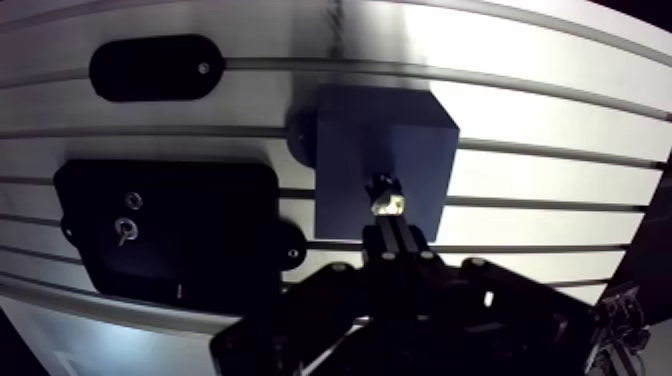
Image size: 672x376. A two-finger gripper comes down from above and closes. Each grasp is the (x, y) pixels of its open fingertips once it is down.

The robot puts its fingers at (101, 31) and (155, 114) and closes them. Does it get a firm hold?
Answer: Yes

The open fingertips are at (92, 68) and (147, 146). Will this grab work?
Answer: No

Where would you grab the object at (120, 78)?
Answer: [[135, 9], [153, 125]]

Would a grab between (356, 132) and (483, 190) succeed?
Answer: No

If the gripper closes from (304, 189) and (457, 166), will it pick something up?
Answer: Yes

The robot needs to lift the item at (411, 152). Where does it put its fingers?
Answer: [[302, 171], [456, 176]]

